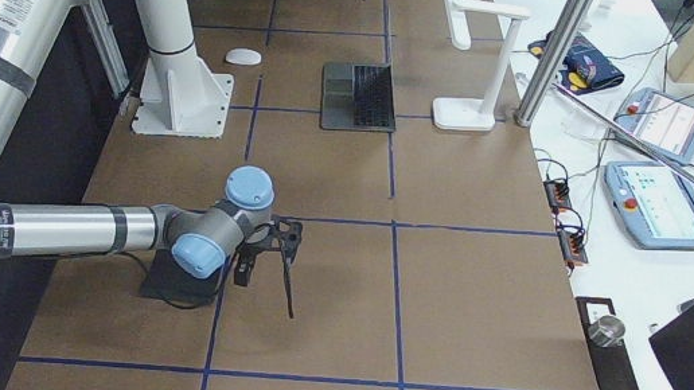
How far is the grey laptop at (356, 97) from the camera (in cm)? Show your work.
Edges: (320, 97), (393, 97)
Actual span: about 21.9 cm
Span in pixels = 393 - 320 = 73 px
Focal length: about 500 px
Distance = focal length * actual span / span in pixels = 500 * 21.9 / 73 = 150.0 cm
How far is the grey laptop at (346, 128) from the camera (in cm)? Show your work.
Edges: (322, 128), (371, 129)
Actual span: about 14.4 cm
Span in pixels = sqrt((371 - 322)^2 + (129 - 128)^2) = 49 px
Distance = focal length * actual span / span in pixels = 500 * 14.4 / 49 = 146.9 cm
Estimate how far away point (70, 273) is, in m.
1.154
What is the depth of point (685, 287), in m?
1.258
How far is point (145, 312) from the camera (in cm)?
110.2
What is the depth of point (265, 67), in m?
1.590
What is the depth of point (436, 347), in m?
1.054
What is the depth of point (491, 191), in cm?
130.2
